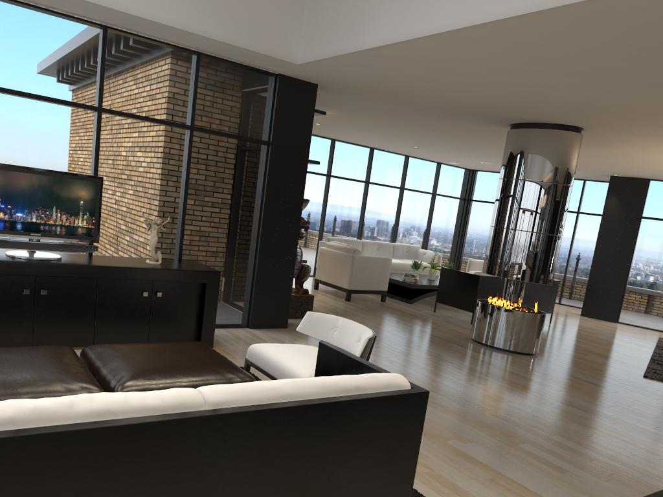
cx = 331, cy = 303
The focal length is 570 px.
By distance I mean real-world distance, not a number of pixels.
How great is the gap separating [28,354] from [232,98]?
3.67m

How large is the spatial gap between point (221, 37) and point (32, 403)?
13.7 feet

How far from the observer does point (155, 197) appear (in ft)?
18.3

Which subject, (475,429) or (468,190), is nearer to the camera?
(475,429)

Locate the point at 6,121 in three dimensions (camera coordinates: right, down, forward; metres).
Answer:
(-2.70, -1.51, 4.75)

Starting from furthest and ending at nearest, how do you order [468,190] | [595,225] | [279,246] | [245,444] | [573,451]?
[468,190], [595,225], [279,246], [573,451], [245,444]

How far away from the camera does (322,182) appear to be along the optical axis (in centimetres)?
1131

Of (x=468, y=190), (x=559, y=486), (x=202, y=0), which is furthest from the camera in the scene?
(x=468, y=190)

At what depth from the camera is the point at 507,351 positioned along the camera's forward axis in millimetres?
7046

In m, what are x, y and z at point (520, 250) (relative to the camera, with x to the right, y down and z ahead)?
(2.26, -0.63, 6.84)

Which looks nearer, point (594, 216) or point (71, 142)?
point (71, 142)

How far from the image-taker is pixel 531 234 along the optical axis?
677cm

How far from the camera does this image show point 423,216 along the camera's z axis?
513 inches

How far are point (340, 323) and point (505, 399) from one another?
1853 millimetres

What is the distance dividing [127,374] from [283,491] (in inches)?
50.7

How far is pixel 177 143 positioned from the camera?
5.58 metres

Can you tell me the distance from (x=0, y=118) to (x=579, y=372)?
6.28 m

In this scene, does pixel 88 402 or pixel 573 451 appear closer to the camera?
pixel 88 402

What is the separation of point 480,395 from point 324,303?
3.91 meters

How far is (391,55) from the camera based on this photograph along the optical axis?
465 centimetres

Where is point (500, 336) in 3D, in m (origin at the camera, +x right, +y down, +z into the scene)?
(2.09, 0.41, 7.04)

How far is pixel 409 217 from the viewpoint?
1280cm

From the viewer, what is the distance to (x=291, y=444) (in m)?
2.12
